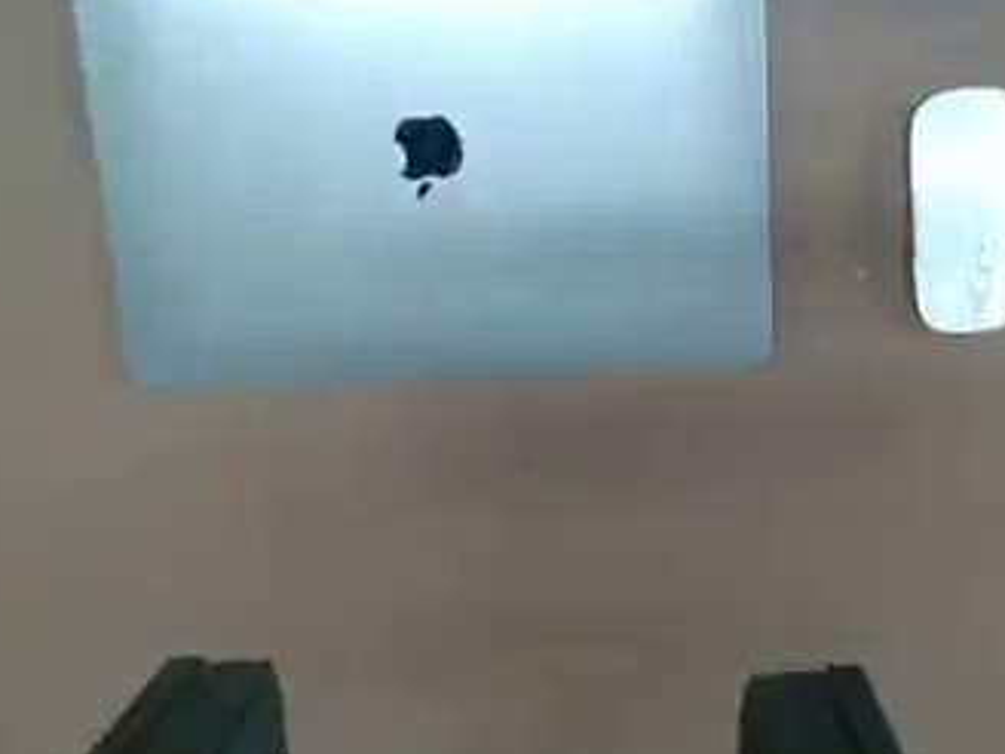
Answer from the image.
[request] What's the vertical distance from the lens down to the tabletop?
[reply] 21.5 in.
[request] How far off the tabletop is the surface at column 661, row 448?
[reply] 0.0 in.
